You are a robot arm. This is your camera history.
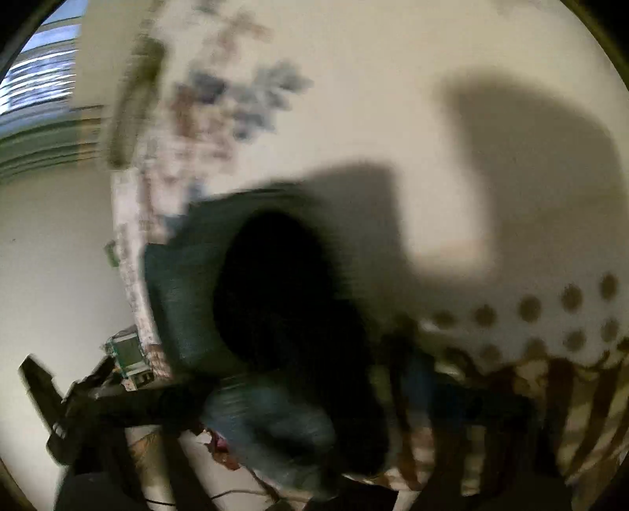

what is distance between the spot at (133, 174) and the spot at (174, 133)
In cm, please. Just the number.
30.8

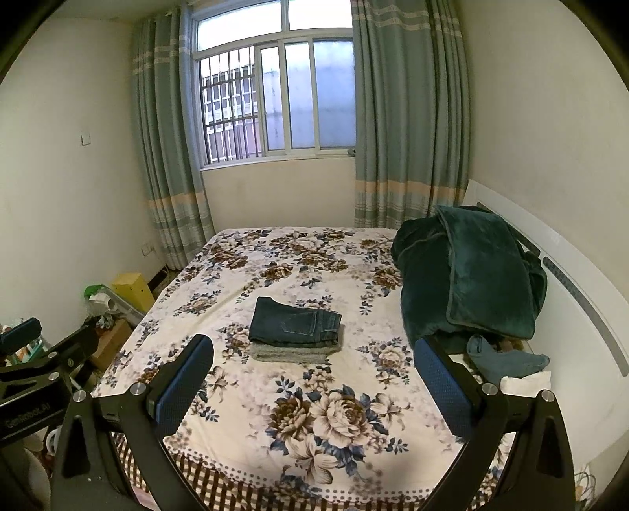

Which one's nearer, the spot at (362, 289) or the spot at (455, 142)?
spot at (362, 289)

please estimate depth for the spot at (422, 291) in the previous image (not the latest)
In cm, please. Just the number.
9.7

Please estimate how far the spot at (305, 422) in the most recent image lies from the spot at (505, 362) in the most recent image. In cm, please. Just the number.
66.2

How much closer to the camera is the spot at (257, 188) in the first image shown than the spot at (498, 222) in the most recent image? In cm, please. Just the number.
71.6

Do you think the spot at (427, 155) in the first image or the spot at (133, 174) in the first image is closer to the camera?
spot at (427, 155) in the first image

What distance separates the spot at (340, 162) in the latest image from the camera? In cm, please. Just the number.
169.8

